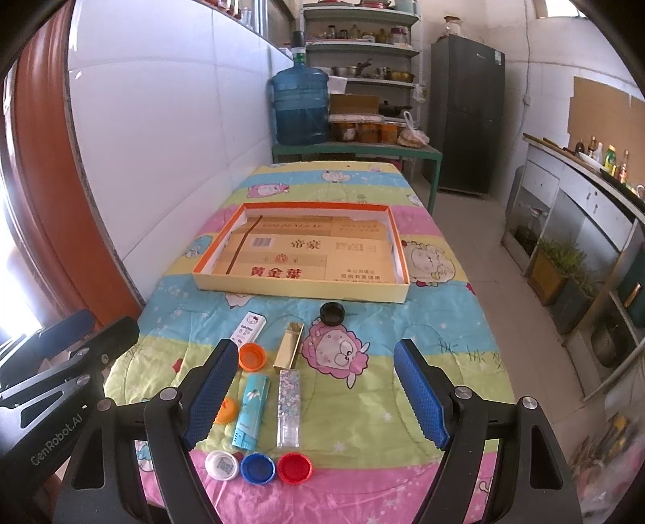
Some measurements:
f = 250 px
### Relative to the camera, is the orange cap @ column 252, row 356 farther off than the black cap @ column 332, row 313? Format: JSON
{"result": false}

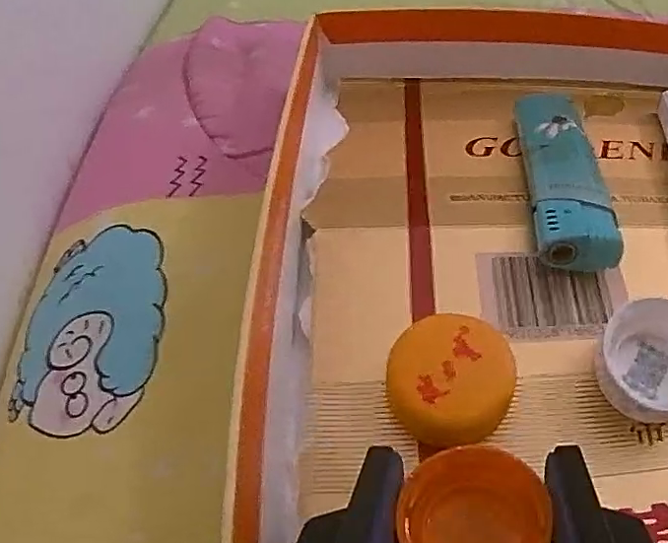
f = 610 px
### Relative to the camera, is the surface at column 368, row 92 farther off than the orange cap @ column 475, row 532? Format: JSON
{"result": true}

